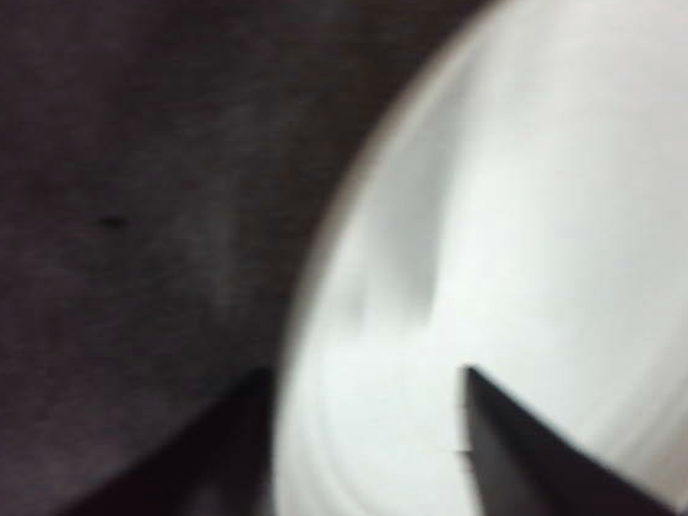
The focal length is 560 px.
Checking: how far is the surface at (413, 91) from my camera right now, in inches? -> 4.5 in from the camera.
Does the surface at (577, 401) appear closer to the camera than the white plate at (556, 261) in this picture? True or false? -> False.
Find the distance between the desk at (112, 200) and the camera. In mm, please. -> Approximately 97 mm.
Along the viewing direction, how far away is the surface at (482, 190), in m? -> It's roughly 0.128 m from the lens.
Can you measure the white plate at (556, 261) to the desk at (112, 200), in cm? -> roughly 11.3 cm
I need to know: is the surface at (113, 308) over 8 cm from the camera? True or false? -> True.
